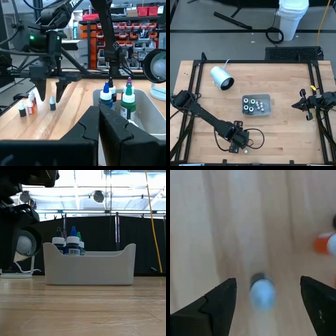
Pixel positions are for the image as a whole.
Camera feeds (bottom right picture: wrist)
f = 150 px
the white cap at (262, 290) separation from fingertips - 0.014m
